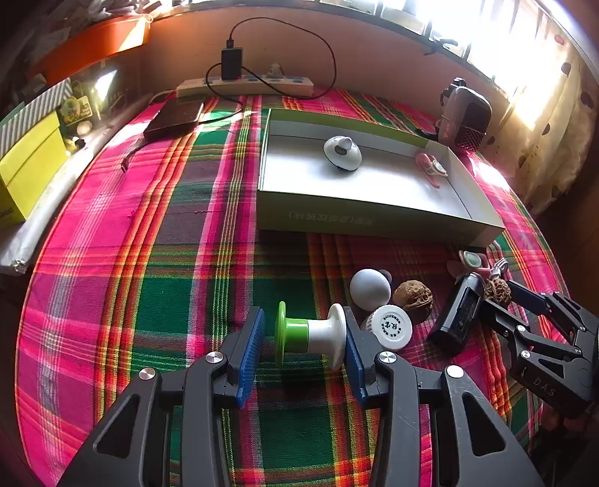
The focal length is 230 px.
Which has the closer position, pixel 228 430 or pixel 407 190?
pixel 228 430

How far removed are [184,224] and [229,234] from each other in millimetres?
38

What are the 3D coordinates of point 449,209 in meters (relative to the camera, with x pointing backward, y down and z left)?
(-0.214, -0.050, -0.166)

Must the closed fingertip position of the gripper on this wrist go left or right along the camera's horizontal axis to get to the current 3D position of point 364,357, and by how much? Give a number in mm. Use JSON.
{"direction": "right", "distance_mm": 25}

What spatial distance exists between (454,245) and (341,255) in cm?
12.1

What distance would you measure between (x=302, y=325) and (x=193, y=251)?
91mm

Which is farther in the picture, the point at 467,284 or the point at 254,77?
the point at 254,77

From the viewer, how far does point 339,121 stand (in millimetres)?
224

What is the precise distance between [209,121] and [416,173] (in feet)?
0.893

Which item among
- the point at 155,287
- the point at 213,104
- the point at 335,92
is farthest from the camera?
the point at 335,92

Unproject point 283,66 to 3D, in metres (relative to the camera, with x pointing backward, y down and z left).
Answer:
(-0.385, -0.416, 0.036)

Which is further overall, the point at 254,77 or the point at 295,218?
the point at 254,77

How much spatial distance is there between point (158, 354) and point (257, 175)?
16.2 centimetres

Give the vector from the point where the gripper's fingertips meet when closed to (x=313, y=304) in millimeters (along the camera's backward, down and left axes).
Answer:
(-5, -5, -9)

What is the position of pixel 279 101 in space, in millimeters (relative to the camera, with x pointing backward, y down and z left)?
(-320, -252, 34)

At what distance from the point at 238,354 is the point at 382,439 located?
5.9 cm

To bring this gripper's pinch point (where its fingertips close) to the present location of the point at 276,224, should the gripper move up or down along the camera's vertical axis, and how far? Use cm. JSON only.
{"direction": "up", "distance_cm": 5.5}

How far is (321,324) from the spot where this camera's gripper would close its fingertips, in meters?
0.030

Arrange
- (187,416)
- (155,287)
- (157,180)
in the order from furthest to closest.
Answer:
(157,180)
(155,287)
(187,416)

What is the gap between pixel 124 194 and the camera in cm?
16.6

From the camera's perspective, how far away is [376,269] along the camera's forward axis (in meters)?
0.156

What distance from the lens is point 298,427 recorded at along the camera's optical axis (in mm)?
94

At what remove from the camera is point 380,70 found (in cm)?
39.5

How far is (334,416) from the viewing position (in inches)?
3.92

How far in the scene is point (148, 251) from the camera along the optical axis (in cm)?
13.8

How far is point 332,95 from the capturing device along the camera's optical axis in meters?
0.388

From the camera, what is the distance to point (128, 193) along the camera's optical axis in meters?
0.166
